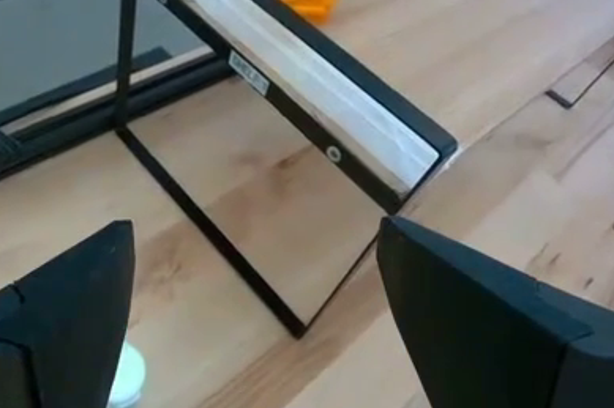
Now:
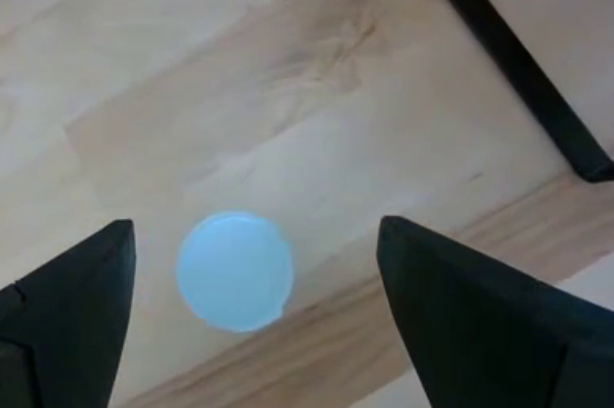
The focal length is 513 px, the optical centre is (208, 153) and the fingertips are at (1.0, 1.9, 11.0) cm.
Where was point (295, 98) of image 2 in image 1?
[140, 306]
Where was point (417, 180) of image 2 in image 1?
[212, 348]
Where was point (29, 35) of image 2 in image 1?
out of view
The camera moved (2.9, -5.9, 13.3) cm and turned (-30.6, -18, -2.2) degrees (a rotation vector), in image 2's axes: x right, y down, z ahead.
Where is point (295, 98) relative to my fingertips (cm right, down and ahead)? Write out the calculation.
Match in image 1: (140, 306)
Lens distortion: small
Without the rotation = (140, 306) rotated by (30.6, 18, 2.2) degrees = (306, 23)
Disparity in y = 23 - 98 = -75 px
Pixels from centre = 23 - 153 = -130 px
Depth = (focal length · move down - pixels from centre · move ahead) / disparity = (513 · (-5.9) - (-130) · 13.3) / (-75) = (-3026.7 - (-1729)) / (-75) = -1297.7 / (-75) = 17.3 cm
Right of the camera = (x - centre x) · depth / focal length = (295 - 208) · 17.3 / 513 = 2.9 cm
Down from the camera = (y - centre y) · depth / focal length = (98 - 153) · 17.3 / 513 = -1.9 cm
Offset = (right, down, depth) - fingertips = (2.9, -1.9, 17.3) - (1.0, 1.9, 11.0) = (1.9, -3.8, 6.3) cm
Between the fingers? no
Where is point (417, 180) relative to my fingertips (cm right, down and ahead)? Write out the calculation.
Match in image 1: (212, 348)
Lens distortion: small
Without the rotation = (212, 348) rotated by (30.6, 18, 2.2) degrees = (376, 68)
Disparity in y = 68 - 180 = -112 px
Pixels from centre = 68 - 153 = -85 px
Depth = (focal length · move down - pixels from centre · move ahead) / disparity = (513 · (-5.9) - (-85) · 13.3) / (-112) = (-3026.7 - (-1130.5)) / (-112) = -1896.2 / (-112) = 16.9 cm
Right of the camera = (x - centre x) · depth / focal length = (417 - 208) · 16.9 / 513 = 6.9 cm
Down from the camera = (y - centre y) · depth / focal length = (180 - 153) · 16.9 / 513 = 0.9 cm
Offset = (right, down, depth) - fingertips = (6.9, 0.9, 16.9) - (1.0, 1.9, 11.0) = (5.9, -1.0, 5.9) cm
Between the fingers? no
